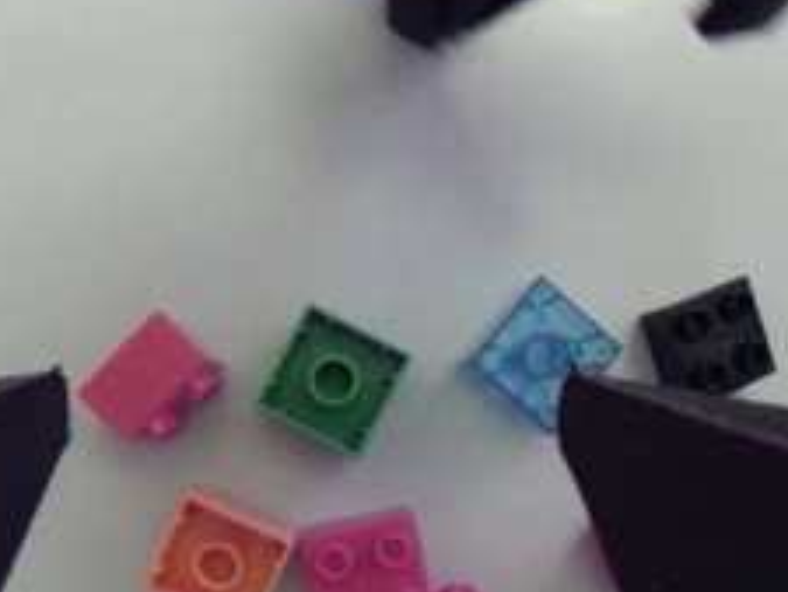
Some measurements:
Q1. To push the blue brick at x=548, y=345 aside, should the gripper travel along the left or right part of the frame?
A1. right

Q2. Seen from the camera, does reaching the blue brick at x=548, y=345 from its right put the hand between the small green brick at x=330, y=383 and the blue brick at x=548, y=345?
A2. no

